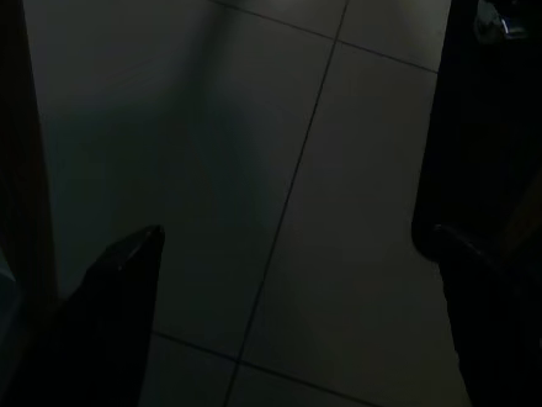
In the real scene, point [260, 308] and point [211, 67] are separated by 41.6 cm, point to point.
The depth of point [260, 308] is 70.8 cm.
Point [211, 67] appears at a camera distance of 84.2 cm.
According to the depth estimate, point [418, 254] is 77.1 cm from the camera.
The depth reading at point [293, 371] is 68.3 cm.
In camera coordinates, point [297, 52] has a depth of 87.1 cm.
